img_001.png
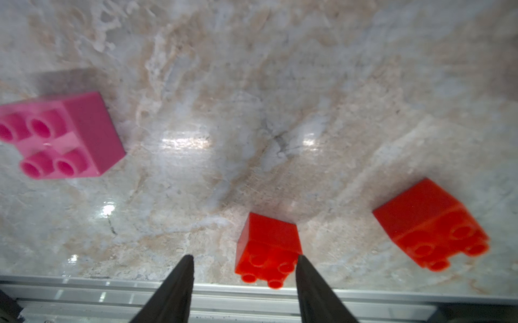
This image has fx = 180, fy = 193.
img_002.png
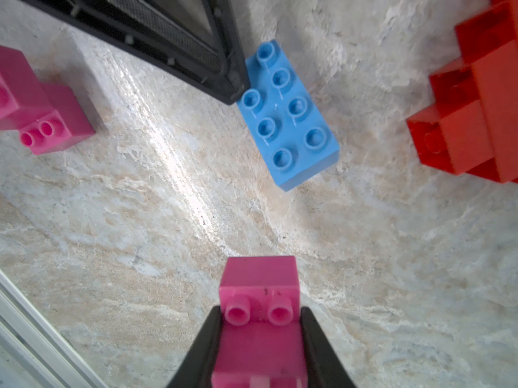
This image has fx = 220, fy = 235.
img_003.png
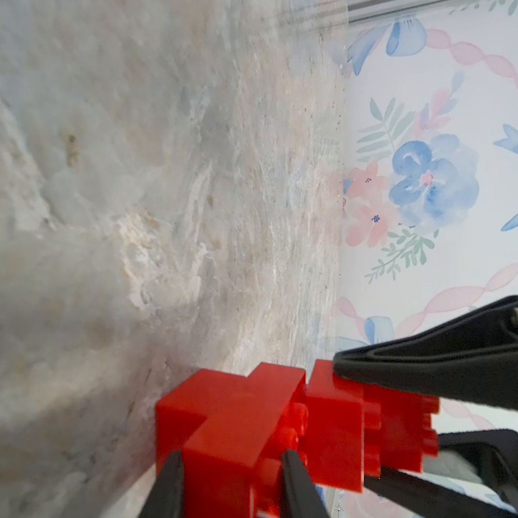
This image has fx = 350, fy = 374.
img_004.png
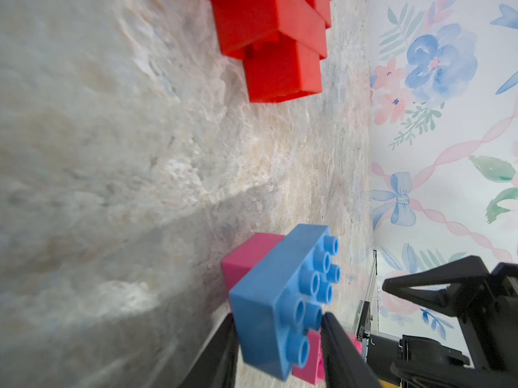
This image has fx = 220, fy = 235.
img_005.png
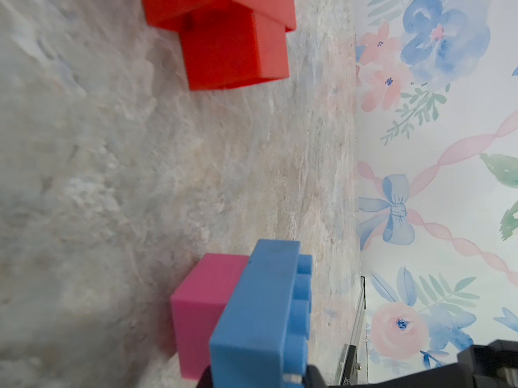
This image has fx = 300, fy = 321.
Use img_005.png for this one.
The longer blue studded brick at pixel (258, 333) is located 3.0 cm from the end effector's fingertips.
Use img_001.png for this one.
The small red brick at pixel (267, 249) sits 1.2 cm from the gripper's fingertips.
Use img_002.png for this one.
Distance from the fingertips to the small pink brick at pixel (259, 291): 1.9 cm.
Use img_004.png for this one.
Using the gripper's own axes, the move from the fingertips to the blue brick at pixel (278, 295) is 0.1 cm left, 2.8 cm up and 1.2 cm back.
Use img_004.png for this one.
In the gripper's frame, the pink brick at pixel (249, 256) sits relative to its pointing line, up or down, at 2.1 cm up.
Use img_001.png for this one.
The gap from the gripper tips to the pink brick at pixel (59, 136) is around 9.8 cm.
